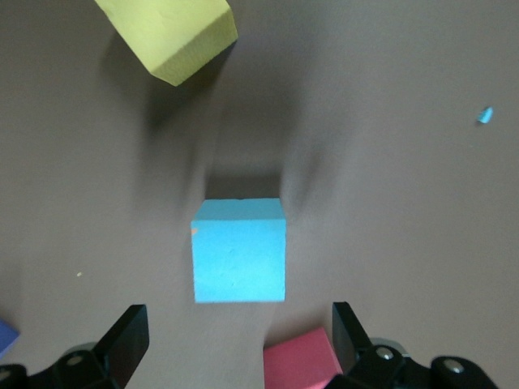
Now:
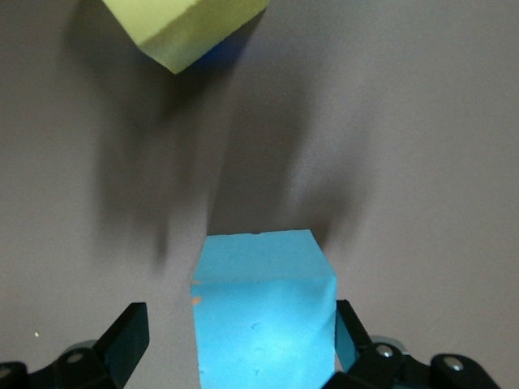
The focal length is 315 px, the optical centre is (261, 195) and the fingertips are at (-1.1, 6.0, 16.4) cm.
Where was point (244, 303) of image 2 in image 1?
[225, 235]
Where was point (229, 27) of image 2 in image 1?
[211, 54]
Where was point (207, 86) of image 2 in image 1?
[198, 93]
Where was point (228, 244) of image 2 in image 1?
[219, 204]
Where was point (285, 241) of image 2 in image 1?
[259, 204]
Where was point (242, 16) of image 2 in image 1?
[219, 47]
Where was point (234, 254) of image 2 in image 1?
[223, 208]
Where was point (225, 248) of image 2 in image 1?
[217, 205]
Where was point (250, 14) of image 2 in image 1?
[225, 45]
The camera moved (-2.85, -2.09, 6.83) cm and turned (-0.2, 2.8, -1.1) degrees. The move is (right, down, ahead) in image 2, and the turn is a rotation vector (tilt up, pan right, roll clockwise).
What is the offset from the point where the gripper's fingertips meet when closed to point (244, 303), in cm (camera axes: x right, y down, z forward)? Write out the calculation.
Same point in image 1: (225, 235)
Lens distortion: small
Corrected for the turn = (225, 235) rotated by (0.2, -2.8, 1.1) degrees = (209, 233)
Shift in y = 233 − 303 = -70 px
Pixels from centre = 233 − 195 = 38 px
Depth = (focal length × move down − pixels from centre × move ahead) / shift = (315 × (-2.09) − 38 × 6.83) / (-70) = (-658.35 − 259.54) / (-70) = -917.89 / (-70) = 13.1 cm
Right of the camera = (x − centre x) × depth / focal length = (244 − 261) × 13.1 / 315 = -0.7 cm
Down from the camera = (y − centre y) × depth / focal length = (303 − 195) × 13.1 / 315 = 4.5 cm
From the fingertips = (right, down, depth) − fingertips = (-0.7, 4.5, 13.1) − (-1.1, 6.0, 16.4) = (0.4, -1.5, -3.3) cm
Would the fingertips close on that exact spot? no
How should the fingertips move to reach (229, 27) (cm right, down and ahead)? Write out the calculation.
Same point in image 1: (211, 54)
Lens distortion: small
Corrected for the turn = (211, 54) rotated by (0.2, -2.8, 1.1) degrees = (198, 50)
Shift in x = 198 − 229 = -31 px
Pixels from centre = 198 − 261 = -63 px
Depth = (focal length × move right − pixels from centre × move ahead) / shift = (315 × (-2.85) − (-63) × 6.83) / (-31) = (-897.75 − (-430.29)) / (-31) = -467.46 / (-31) = 15.1 cm
Right of the camera = (x − centre x) × depth / focal length = (229 − 261) × 15.1 / 315 = -1.5 cm
Down from the camera = (y − centre y) × depth / focal length = (27 − 195) × 15.1 / 315 = -8.1 cm
From the fingertips = (right, down, depth) − fingertips = (-1.5, -8.1, 15.1) − (-1.1, 6.0, 16.4) = (-0.4, -14.1, -1.3) cm
Would the fingertips close on that exact spot? no
